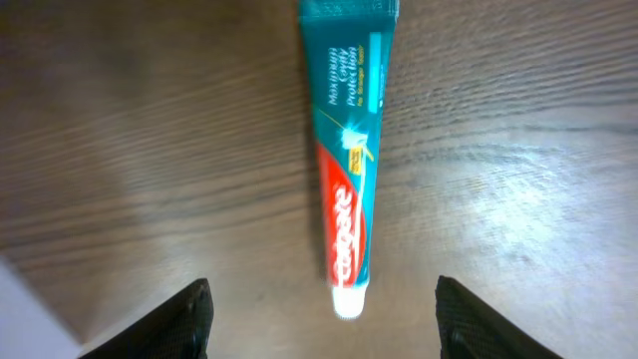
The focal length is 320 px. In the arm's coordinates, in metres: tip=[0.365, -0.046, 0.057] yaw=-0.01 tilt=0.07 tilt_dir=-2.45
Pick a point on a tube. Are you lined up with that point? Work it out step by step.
Tube: pixel (348, 159)
Spot straight below the gripper: (322, 207)
Gap right in the image ≈ 0.010 m
Gap up in the image ≈ 0.023 m
Image right, in the arm's axes = (cos(yaw), sin(yaw)) = (cos(-0.01), sin(-0.01)) = (1.000, -0.010)
Image up, in the arm's axes = (-sin(yaw), cos(yaw)) = (0.010, 1.000)
Move = gap right × image right + gap up × image up = 0.010 × (1.000, -0.010) + 0.023 × (0.010, 1.000) = (0.010, 0.023) m
Target = tip + move = (0.365, -0.046) + (0.010, 0.023) = (0.375, -0.023) m
Distance to move = √(0.010² + 0.023²) = 0.025 m
Lined up (within 0.02 m)? 0.025 ≥ 0.02, so no
